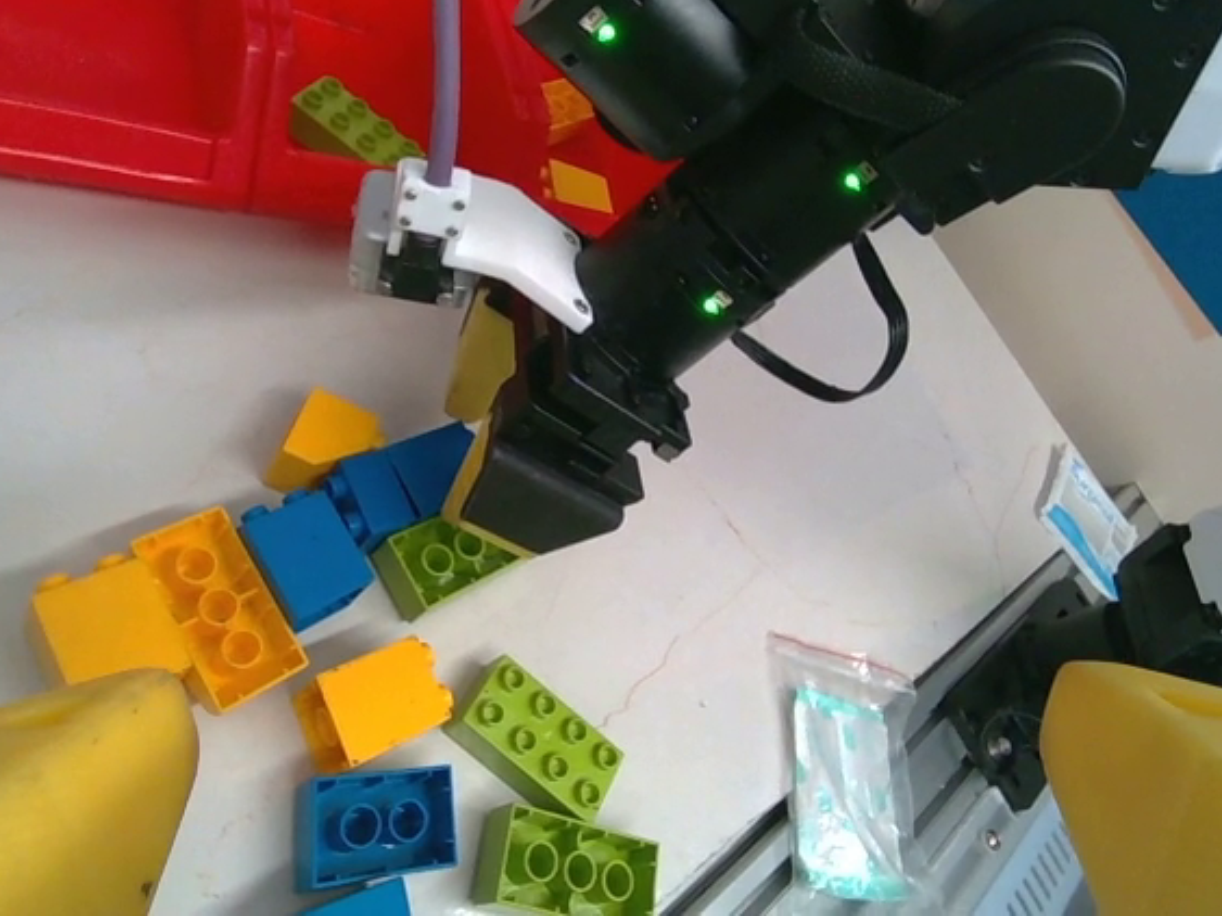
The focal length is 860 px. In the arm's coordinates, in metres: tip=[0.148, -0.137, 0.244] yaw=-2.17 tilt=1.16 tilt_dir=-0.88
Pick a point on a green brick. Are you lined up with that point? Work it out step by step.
Green brick: pixel (550, 862)
Where the gripper would land if lowered vertically: (199, 902)
Error right in the image ≈ 0.110 m
Error up in the image ≈ 0.017 m
Image right, in the arm's axes = (cos(yaw), sin(yaw)) = (cos(-2.17), sin(-2.17)) = (-0.564, -0.826)
Image up, in the arm's axes = (-sin(yaw), cos(yaw)) = (0.826, -0.564)
Move = error right × image right + error up × image up = 0.110 × (-0.564, -0.826) + 0.017 × (0.826, -0.564) = (-0.048, -0.100) m
Target = tip + move = (0.148, -0.137) + (-0.048, -0.100) = (0.100, -0.237) m
Length of the move = √((-0.048)² + (-0.100)²) = 0.111 m
Lined up (within 0.02 m)? 0.111 ≥ 0.02, so no
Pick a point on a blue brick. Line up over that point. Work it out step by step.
Blue brick: pixel (367, 823)
Where the gripper would land if lowered vertically: (199, 902)
Error right in the image ≈ 0.042 m
Error up in the image ≈ 0.023 m
Image right, in the arm's axes = (cos(yaw), sin(yaw)) = (cos(-2.17), sin(-2.17)) = (-0.564, -0.826)
Image up, in the arm's axes = (-sin(yaw), cos(yaw)) = (0.826, -0.564)
Move = error right × image right + error up × image up = 0.042 × (-0.564, -0.826) + 0.023 × (0.826, -0.564) = (-0.005, -0.048) m
Target = tip + move = (0.148, -0.137) + (-0.005, -0.048) = (0.143, -0.185) m
Length of the move = √((-0.005)² + (-0.048)²) = 0.048 m
Lined up before the move (within 0.02 m)? 0.048 ≥ 0.02, so no
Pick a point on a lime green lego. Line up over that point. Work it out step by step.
Lime green lego: pixel (435, 558)
Where the gripper would land if lowered vertically: (199, 902)
Error right in the image ≈ 0.053 m
Error up in the image ≈ 0.119 m
Image right, in the arm's axes = (cos(yaw), sin(yaw)) = (cos(-2.17), sin(-2.17)) = (-0.564, -0.826)
Image up, in the arm's axes = (-sin(yaw), cos(yaw)) = (0.826, -0.564)
Move = error right × image right + error up × image up = 0.053 × (-0.564, -0.826) + 0.119 × (0.826, -0.564) = (0.068, -0.111) m
Target = tip + move = (0.148, -0.137) + (0.068, -0.111) = (0.216, -0.248) m
Length of the move = √(0.068² + (-0.111)²) = 0.130 m
Lined up before the move (within 0.02 m)? 0.130 ≥ 0.02, so no
